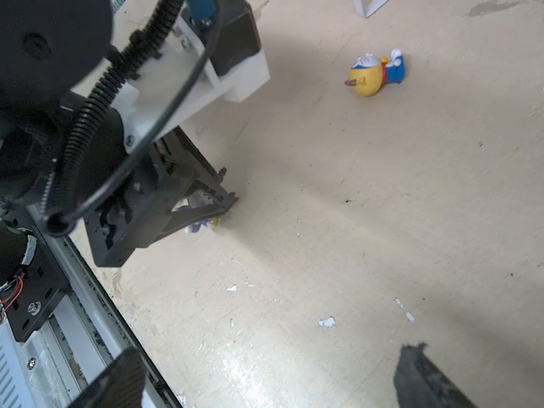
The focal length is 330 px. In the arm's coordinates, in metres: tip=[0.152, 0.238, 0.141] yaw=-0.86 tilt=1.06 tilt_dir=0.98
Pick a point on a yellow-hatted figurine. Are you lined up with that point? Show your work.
Yellow-hatted figurine: at (377, 73)
Going straight down, the gripper lands at: (357, 379)
Error right in the picture ≈ 0.050 m
Error up in the picture ≈ 0.194 m
Picture right, in the arm's axes = (cos(yaw), sin(yaw)) = (cos(-0.86), sin(-0.86)) = (0.652, -0.758)
Picture up, in the arm's axes = (-sin(yaw), cos(yaw)) = (0.758, 0.652)
Move = error right × picture right + error up × picture up = 0.050 × (0.652, -0.758) + 0.194 × (0.758, 0.652) = (0.180, 0.089) m
New position = tip + move = (0.152, 0.238) + (0.180, 0.089) = (0.332, 0.327) m
Length of the move = √(0.180² + 0.089²) = 0.201 m
Lined up (within 0.02 m)? 0.201 ≥ 0.02, so no
